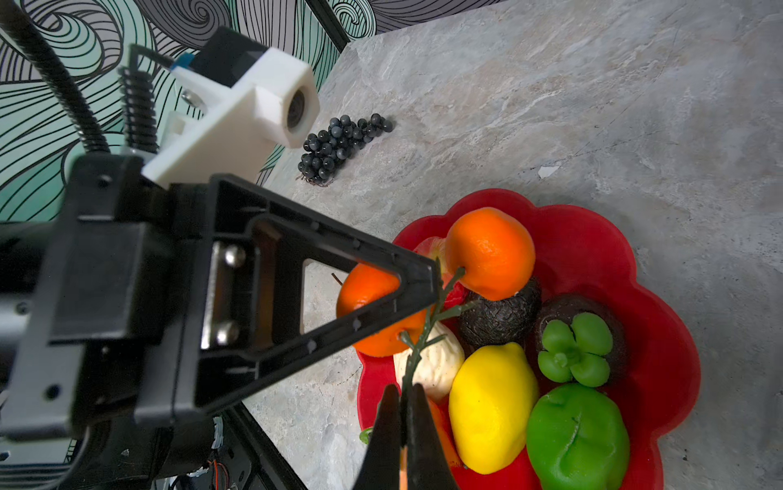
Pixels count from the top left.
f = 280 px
farther from camera (the red scalloped fruit bowl vs the smooth yellow lemon): The red scalloped fruit bowl.
object width the smooth yellow lemon: 61 mm.
the dark fruit @ (498, 322) depth value: 220 mm.
